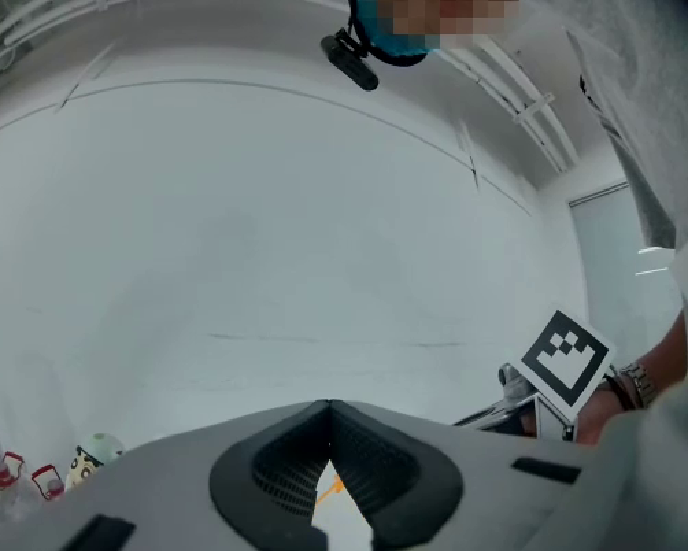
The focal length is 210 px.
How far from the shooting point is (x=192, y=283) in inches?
20.19

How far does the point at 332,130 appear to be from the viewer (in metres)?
0.83

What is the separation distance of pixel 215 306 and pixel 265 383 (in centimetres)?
26.9

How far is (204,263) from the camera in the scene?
53.7cm

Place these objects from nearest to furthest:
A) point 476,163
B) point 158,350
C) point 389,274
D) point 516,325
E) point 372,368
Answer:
point 158,350 < point 372,368 < point 389,274 < point 516,325 < point 476,163

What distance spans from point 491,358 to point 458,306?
386 mm

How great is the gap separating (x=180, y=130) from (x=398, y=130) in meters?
1.01

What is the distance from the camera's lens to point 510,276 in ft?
3.70

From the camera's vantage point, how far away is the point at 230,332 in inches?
20.65

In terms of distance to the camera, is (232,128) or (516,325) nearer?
(232,128)

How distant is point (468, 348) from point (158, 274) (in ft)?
4.07

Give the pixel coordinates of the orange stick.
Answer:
(336,487)

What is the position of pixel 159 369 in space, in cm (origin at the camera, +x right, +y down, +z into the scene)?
(-52.3, 25.5, 41.9)

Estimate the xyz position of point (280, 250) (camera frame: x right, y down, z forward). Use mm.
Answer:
(-199, -82, 633)

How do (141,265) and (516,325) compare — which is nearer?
(141,265)

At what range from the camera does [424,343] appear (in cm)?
76.4

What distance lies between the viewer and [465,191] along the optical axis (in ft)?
3.61

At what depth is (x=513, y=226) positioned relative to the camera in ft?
4.21
